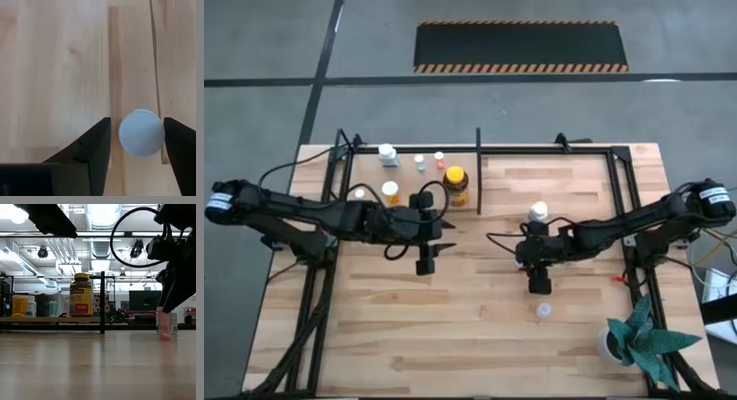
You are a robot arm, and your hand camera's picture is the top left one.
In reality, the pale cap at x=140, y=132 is 0.026 metres wide.
